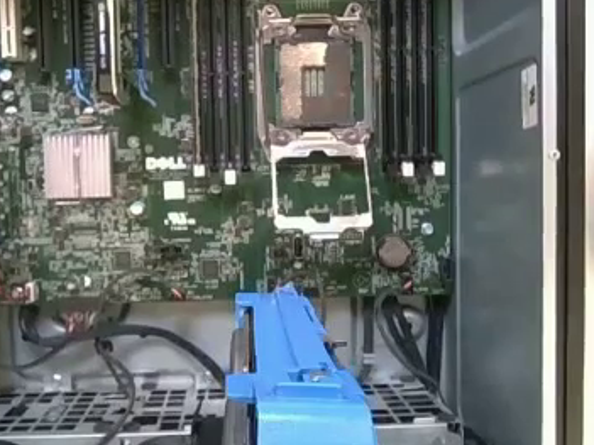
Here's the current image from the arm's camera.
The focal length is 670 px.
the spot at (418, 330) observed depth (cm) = 48.6
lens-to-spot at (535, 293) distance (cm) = 33.4
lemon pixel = Not found
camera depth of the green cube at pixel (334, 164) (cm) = Not in view
